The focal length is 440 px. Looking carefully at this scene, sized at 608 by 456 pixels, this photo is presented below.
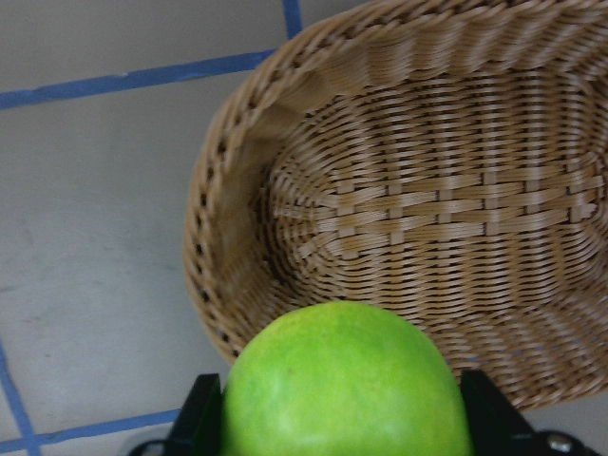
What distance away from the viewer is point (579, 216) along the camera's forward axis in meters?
0.309

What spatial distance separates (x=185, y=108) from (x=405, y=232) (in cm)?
16.7

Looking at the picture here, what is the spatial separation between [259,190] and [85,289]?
13.8 centimetres

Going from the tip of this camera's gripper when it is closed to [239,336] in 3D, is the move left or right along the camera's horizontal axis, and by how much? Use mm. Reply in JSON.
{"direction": "left", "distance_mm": 49}

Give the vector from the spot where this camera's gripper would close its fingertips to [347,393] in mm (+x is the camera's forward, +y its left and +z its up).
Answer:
(-30, 0, 9)

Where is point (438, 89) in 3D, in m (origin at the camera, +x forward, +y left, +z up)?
(0.286, -0.086, 0.090)

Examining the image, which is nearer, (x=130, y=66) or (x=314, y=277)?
(x=130, y=66)

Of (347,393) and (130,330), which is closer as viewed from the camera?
(347,393)

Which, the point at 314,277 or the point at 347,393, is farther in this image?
the point at 314,277

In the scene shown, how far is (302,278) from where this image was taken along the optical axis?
1.018ft

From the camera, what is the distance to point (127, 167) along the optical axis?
28.4cm

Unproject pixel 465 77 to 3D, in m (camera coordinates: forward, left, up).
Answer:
(0.287, -0.104, 0.098)

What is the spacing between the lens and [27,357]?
0.309 metres

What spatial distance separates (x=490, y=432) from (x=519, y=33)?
0.726 ft

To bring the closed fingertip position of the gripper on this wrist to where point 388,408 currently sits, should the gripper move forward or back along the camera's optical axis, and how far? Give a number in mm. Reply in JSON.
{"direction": "back", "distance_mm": 31}

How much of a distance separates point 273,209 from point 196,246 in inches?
2.98

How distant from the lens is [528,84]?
0.292 m

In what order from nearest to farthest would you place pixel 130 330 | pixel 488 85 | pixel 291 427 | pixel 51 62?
pixel 291 427 < pixel 51 62 < pixel 488 85 < pixel 130 330

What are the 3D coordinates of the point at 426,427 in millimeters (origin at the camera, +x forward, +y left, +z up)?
(129, -35, -58)

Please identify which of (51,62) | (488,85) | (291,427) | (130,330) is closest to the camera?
(291,427)

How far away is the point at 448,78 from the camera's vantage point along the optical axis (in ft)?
0.938

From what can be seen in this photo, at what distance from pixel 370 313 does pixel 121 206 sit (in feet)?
0.662

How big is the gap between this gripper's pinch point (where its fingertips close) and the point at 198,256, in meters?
0.110

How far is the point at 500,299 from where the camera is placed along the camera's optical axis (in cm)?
31.8

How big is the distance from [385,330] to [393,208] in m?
0.163

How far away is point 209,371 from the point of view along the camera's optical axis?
32.5 centimetres

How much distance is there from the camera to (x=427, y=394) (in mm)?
134
